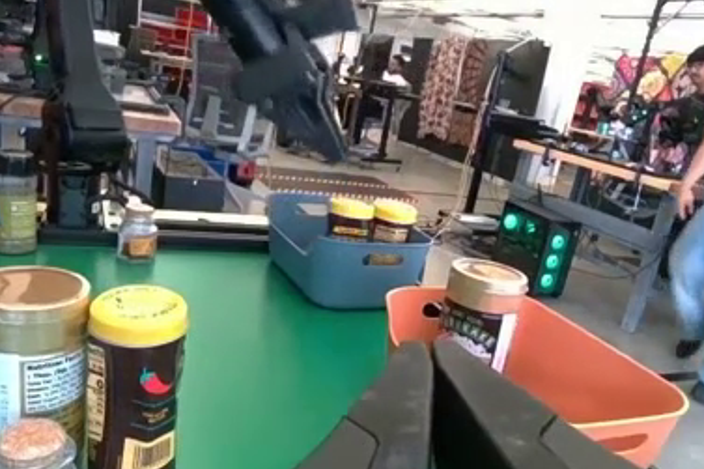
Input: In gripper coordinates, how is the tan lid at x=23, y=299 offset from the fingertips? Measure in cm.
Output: left by 18.2 centimeters / down by 6.5 centimeters / forward by 18.5 centimeters
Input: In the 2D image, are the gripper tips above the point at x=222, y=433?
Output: yes
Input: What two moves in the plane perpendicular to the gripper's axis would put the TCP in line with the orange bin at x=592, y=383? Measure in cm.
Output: right by 16.6 centimeters / down by 18.5 centimeters
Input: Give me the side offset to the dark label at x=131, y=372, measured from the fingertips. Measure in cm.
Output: left by 12.6 centimeters
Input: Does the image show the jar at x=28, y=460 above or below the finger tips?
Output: below
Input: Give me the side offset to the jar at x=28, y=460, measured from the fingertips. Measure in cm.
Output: left by 15.9 centimeters
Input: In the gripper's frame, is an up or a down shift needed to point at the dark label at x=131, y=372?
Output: down
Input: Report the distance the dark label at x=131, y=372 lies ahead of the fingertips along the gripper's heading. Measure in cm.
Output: approximately 17.0 centimeters
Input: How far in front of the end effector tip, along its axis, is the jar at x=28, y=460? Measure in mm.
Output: approximately 126 millimeters
